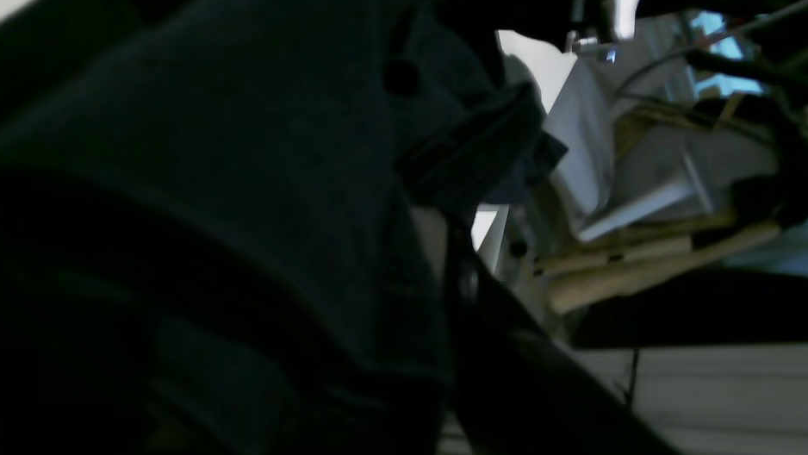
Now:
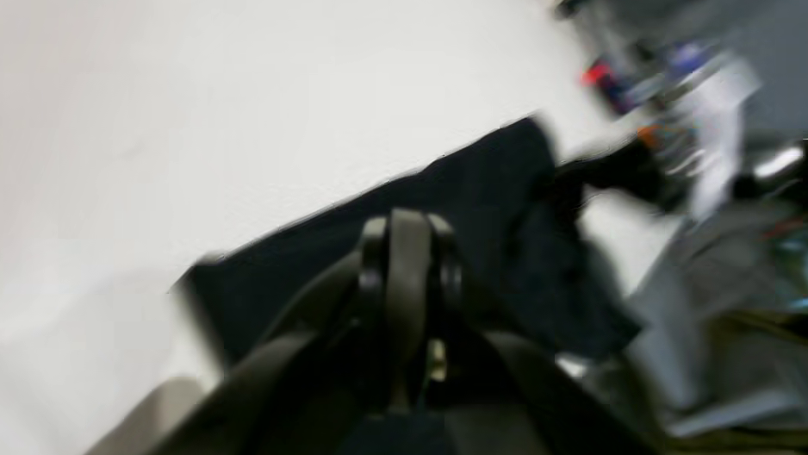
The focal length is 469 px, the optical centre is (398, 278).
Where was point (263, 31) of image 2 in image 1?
out of view
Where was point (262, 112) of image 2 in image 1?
out of view
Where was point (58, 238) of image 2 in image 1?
out of view
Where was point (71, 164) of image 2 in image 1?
out of view
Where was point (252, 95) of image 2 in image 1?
out of view
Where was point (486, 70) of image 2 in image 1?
out of view
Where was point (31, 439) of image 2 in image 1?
out of view
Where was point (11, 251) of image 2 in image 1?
out of view
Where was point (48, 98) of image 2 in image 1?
out of view
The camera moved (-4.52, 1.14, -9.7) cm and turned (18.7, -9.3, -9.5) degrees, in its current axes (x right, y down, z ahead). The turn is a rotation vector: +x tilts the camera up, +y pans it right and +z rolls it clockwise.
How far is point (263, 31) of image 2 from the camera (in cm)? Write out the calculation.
In image 1: out of view, so can't triangulate
Estimated depth ≈ 32.5 cm
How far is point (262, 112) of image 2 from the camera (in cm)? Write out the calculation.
In image 1: out of view, so can't triangulate
Estimated depth ≈ 30.6 cm
